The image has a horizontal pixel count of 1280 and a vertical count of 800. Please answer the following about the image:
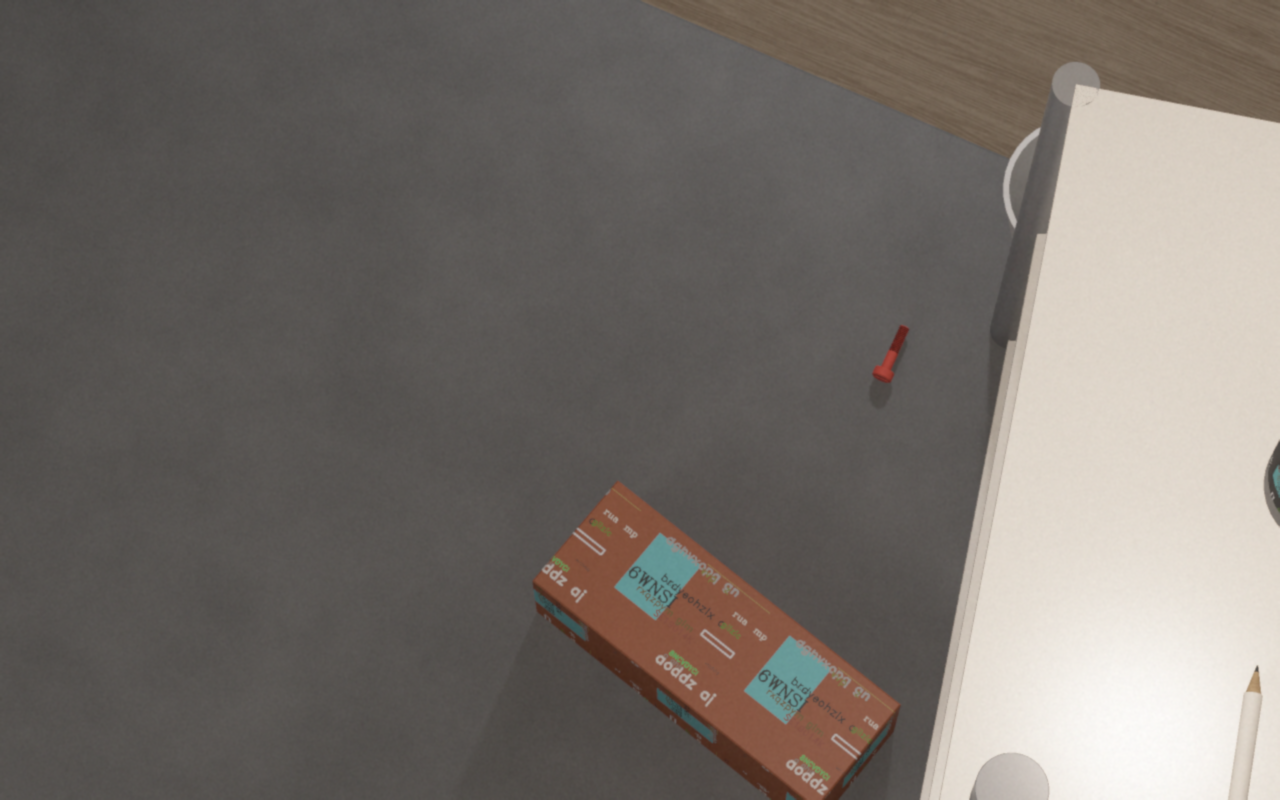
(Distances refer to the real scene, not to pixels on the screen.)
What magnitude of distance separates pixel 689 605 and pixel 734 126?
29.9 centimetres

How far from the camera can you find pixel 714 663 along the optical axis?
2104mm

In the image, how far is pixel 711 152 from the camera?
7.407 ft

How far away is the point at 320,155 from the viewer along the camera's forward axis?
225.9 centimetres

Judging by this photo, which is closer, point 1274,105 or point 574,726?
point 574,726

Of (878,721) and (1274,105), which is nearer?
(878,721)

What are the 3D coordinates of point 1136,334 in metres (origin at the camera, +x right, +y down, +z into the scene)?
(0.222, -0.029, 1.826)

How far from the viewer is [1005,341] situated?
2.21 m

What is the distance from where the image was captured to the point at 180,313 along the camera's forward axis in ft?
7.33

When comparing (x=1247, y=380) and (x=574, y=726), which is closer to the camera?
(x=1247, y=380)

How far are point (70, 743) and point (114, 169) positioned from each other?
323 mm

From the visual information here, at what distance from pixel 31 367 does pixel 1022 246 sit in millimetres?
554

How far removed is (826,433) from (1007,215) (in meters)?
0.16

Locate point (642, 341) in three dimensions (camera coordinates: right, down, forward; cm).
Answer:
(0.1, -3.2, 222.8)

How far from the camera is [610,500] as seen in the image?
6.984 feet

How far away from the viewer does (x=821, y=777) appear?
2.09 m

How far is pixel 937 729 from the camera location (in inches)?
84.72
